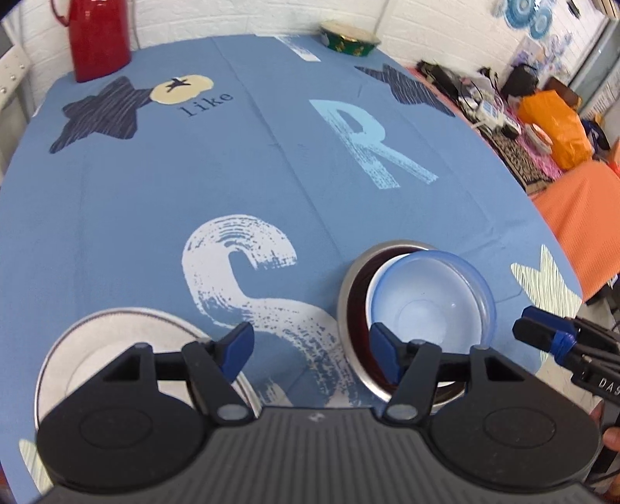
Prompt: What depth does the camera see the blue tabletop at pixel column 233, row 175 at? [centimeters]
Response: ~29.8 cm

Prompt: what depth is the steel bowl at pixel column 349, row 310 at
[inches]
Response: ~8.0 in

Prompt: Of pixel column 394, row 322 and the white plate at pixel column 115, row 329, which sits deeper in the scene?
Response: Pixel column 394, row 322

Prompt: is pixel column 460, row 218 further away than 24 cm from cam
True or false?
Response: True

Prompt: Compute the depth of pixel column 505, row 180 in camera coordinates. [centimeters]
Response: ~45.2 cm

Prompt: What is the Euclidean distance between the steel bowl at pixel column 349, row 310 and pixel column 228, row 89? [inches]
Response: ~15.4 in

